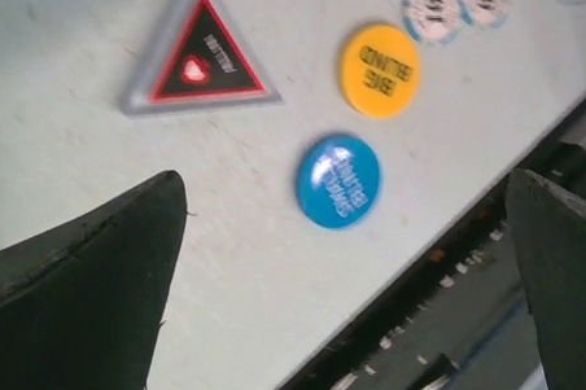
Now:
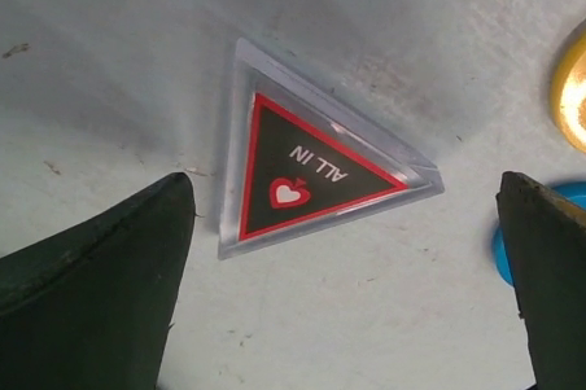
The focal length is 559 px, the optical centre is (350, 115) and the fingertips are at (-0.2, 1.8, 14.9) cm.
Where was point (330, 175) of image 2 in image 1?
[226, 67]
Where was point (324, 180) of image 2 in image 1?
[221, 70]
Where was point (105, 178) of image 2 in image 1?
[65, 34]
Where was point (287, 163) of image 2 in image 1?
[202, 50]
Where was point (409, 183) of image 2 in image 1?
[266, 91]
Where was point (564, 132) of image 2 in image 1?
[345, 87]
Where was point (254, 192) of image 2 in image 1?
[174, 64]
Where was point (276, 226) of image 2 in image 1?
[178, 96]
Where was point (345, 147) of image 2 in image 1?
[239, 51]
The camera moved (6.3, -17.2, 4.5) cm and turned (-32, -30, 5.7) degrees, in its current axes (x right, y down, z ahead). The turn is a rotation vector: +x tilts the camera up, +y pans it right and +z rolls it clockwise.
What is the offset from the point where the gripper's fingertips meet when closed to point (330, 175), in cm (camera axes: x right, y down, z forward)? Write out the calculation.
Same point in image 1: (226, 67)
Lens distortion: small
Without the rotation = (226, 67) rotated by (32, 30, -5.7) degrees = (516, -318)
Parallax in y = -318 - 175 = -493 px
Pixels from centre = -318 - 115 = -433 px
Depth = (focal length * move down - pixels from centre * move ahead) / parallax = (559 * (-17.2) - (-433) * 4.5) / (-493) = (-9614.8 - (-1948.5)) / (-493) = -7666.3 / (-493) = 15.6 cm
Right of the camera = (x - centre x) * depth / focal length = (330 - 350) * 15.6 / 559 = -0.6 cm
Down from the camera = (y - centre y) * depth / focal length = (175 - 115) * 15.6 / 559 = 1.7 cm
From the fingertips = (right, down, depth) - fingertips = (-0.6, 1.7, 15.6) - (-0.2, 1.8, 14.9) = (-0.4, -0.1, 0.7) cm
Between the fingers? yes
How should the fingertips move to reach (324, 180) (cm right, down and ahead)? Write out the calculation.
Same point in image 1: (221, 70)
Lens distortion: small
Without the rotation = (221, 70) rotated by (32, 30, -5.7) degrees = (510, -312)
Parallax in y = -312 - 180 = -492 px
Pixels from centre = -312 - 115 = -427 px
Depth = (focal length * move down - pixels from centre * move ahead) / parallax = (559 * (-17.2) - (-427) * 4.5) / (-492) = (-9614.8 - (-1921.5)) / (-492) = -7693.3 / (-492) = 15.6 cm
Right of the camera = (x - centre x) * depth / focal length = (324 - 350) * 15.6 / 559 = -0.7 cm
Down from the camera = (y - centre y) * depth / focal length = (180 - 115) * 15.6 / 559 = 1.8 cm
From the fingertips = (right, down, depth) - fingertips = (-0.7, 1.8, 15.6) - (-0.2, 1.8, 14.9) = (-0.5, 0.0, 0.7) cm
Between the fingers? yes
